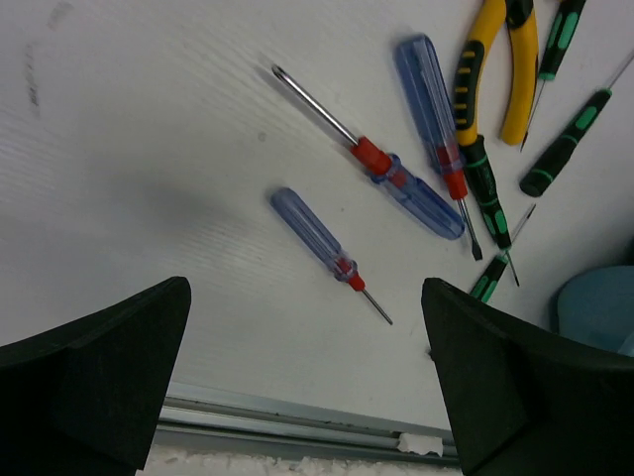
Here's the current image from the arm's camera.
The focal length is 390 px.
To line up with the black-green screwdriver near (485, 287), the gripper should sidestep right.
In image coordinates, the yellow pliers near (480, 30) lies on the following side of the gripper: right.
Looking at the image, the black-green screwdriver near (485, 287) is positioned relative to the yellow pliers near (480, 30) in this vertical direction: down.
